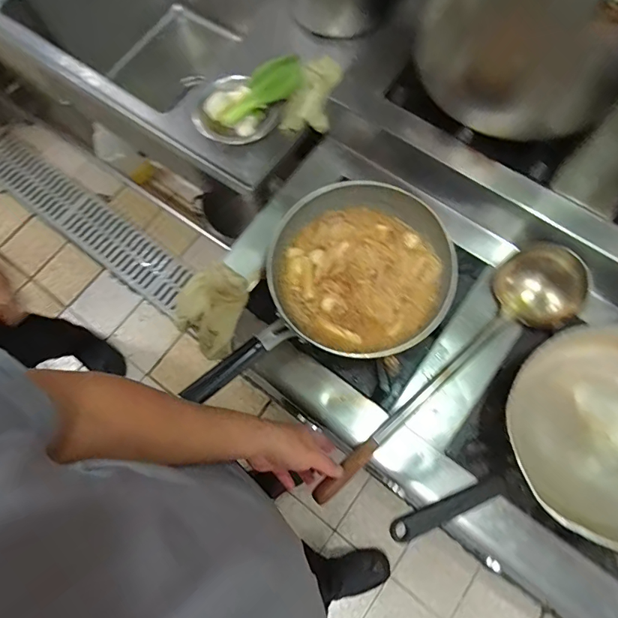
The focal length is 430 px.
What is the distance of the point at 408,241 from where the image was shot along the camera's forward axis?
0.700 meters

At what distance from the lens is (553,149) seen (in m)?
0.650

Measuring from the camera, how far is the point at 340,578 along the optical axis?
127.9 cm

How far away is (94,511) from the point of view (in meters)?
0.218

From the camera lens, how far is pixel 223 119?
77.5 centimetres

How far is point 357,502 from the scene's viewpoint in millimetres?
1378

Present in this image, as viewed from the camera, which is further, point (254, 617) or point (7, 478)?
point (254, 617)

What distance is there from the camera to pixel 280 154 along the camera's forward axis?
0.786m

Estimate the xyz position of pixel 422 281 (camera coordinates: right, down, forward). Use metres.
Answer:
(0.180, -0.043, 0.684)

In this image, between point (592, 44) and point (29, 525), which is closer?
point (29, 525)

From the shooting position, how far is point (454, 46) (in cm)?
63.1

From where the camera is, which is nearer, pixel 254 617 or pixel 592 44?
pixel 254 617

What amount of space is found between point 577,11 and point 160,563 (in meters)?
0.714

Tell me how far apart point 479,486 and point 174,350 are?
1.241 metres

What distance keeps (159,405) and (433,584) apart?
124.2cm

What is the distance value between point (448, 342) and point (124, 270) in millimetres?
1382

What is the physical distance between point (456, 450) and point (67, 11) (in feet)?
4.494

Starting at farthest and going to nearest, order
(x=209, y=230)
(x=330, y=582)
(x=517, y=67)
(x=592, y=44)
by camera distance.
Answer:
1. (x=209, y=230)
2. (x=330, y=582)
3. (x=517, y=67)
4. (x=592, y=44)

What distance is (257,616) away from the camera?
28.8 cm

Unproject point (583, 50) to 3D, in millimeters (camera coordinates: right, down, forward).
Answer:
(353, -333, 556)

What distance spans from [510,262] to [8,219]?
191.3 cm

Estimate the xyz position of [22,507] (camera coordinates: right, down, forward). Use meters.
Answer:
(-0.127, 0.088, 0.191)

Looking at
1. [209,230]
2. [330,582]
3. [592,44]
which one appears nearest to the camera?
[592,44]
